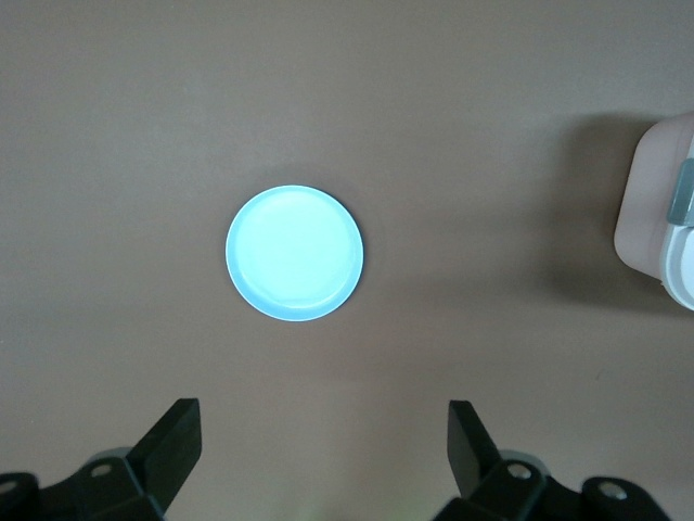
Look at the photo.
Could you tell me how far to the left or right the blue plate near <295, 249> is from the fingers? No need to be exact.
My estimate is 7 cm to the left.
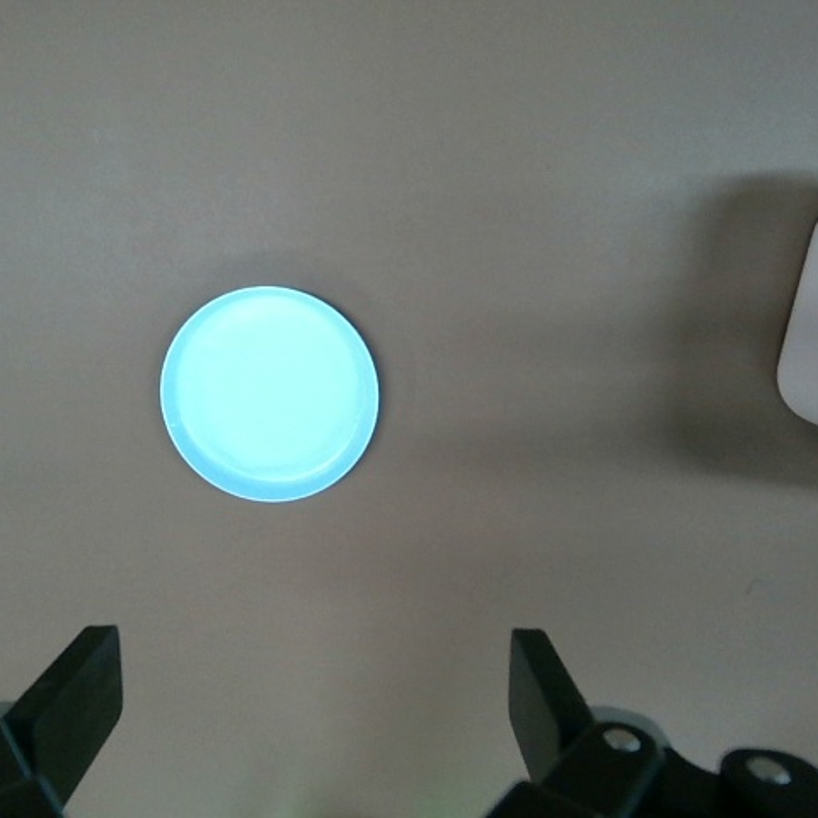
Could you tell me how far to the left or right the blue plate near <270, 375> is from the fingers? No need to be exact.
My estimate is 7 cm to the left.
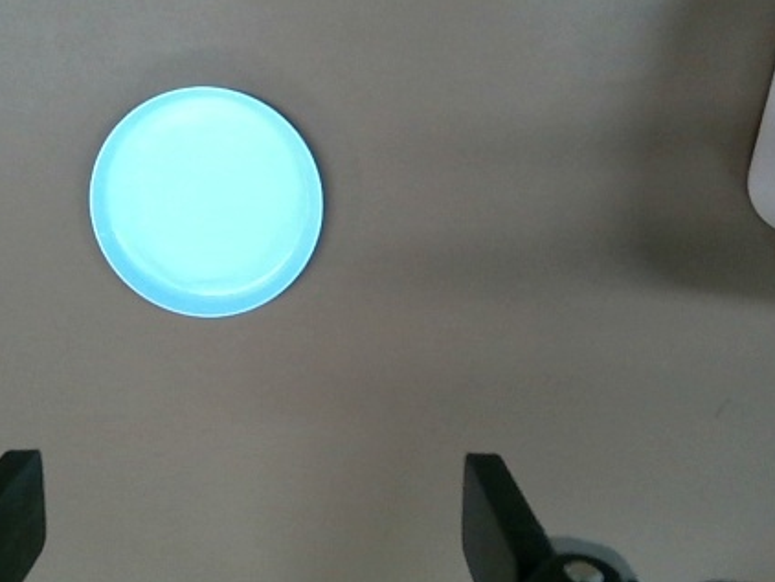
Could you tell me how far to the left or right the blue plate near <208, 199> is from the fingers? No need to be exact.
My estimate is 6 cm to the left.
